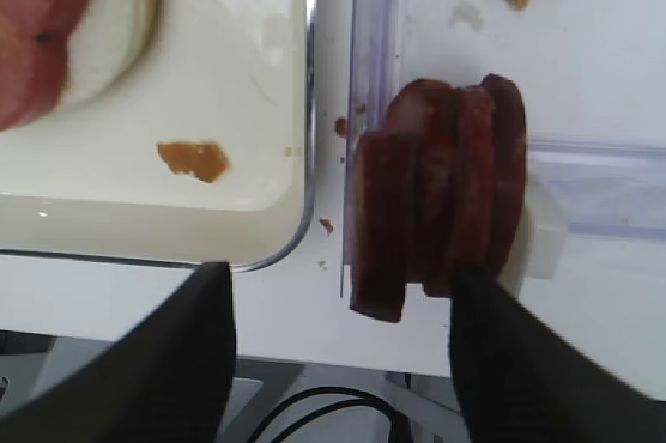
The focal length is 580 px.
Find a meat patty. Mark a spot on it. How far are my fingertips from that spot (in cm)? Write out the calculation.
Where the fingertips would meet: pixel (342, 310), depth ≈ 11.9 cm
Meat patty: pixel (383, 163), depth ≈ 13.6 cm
Ahead = object depth − fingertip depth = 13.6 − 11.9 = 1.7 cm
Right of the fingertips ≈ 1.0 cm
Down from the fingertips ≈ -2.9 cm
Straight-line distance = √(ahead² + right² + down²) = √(1.7² + 1.0² + (-2.9)²) = 3.5 cm
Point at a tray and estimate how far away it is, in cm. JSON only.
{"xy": [74, 183], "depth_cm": 22.3}
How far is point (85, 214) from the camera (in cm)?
22.1
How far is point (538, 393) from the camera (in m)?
0.073
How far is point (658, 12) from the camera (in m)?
0.179
